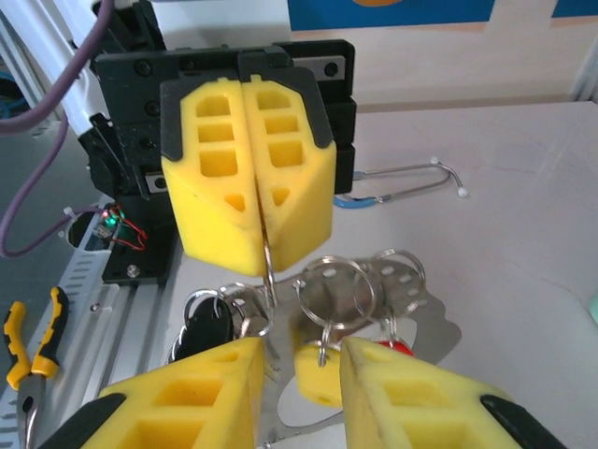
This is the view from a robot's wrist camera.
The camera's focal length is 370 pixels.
Measured from the camera, the farther of the spot at (418, 186) and the spot at (215, 114) is the spot at (418, 186).
Measured from the camera, the farther of the spot at (519, 58) and the spot at (326, 230) is the spot at (519, 58).
Measured from the camera, the farther of the spot at (148, 79) and the spot at (298, 126) is the spot at (148, 79).
The scene depth at the spot at (397, 141) is 58.5 centimetres.
A straight line from the spot at (298, 126) to the spot at (397, 141) would be 51.0 centimetres long.
From the spot at (519, 58) to the spot at (326, 230) it is 74.7 centimetres.
